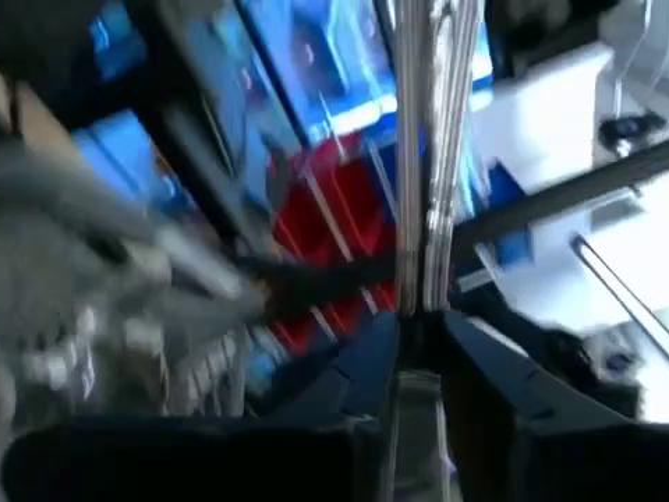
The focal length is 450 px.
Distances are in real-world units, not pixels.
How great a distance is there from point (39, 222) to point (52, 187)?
21 millimetres

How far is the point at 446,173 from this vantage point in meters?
0.10

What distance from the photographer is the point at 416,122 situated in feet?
0.33

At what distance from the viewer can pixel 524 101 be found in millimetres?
3102

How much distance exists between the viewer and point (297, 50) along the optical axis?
311.0cm

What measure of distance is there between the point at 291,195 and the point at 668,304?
221.3 cm

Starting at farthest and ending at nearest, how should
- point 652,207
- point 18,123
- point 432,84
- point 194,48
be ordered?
point 652,207 → point 194,48 → point 18,123 → point 432,84

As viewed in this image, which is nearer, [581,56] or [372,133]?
[372,133]

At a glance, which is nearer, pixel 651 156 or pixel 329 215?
pixel 651 156

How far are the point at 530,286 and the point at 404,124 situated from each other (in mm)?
2983

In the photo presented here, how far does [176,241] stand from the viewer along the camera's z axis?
0.885 ft

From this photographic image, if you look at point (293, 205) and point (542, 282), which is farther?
point (542, 282)

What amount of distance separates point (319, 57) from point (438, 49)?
329.3 centimetres

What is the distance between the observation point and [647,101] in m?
2.75

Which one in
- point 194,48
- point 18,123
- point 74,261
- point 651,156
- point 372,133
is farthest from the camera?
point 372,133

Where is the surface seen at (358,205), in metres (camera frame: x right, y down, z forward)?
(0.129, -0.233, 2.326)

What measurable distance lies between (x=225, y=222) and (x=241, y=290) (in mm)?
531

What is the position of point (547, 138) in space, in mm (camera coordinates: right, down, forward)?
(1490, -787, 3061)

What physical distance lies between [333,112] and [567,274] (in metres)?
1.93

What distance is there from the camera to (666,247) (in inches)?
100.77

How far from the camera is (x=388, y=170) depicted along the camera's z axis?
2224 mm

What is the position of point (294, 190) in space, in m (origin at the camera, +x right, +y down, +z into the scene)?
(-0.190, -0.296, 2.226)

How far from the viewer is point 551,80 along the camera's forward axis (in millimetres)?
3092
